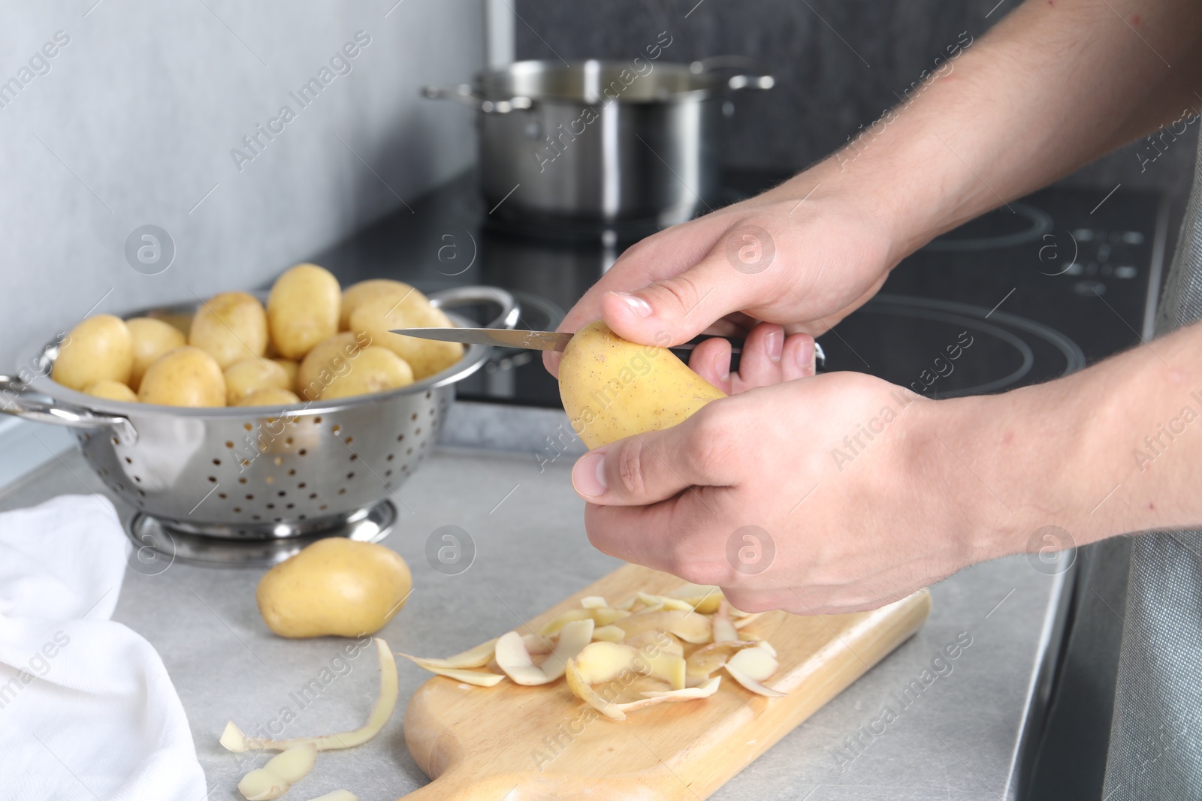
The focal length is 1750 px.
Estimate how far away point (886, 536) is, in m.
0.714
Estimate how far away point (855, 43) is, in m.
1.655
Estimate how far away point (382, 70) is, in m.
1.484
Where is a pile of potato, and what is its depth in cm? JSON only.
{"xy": [264, 347], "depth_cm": 99.2}
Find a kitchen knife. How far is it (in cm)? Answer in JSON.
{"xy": [539, 338], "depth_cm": 81.3}
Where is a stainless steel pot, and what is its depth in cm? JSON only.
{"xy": [600, 137], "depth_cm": 138.4}
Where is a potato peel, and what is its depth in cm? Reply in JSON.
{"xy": [340, 738], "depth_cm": 79.4}
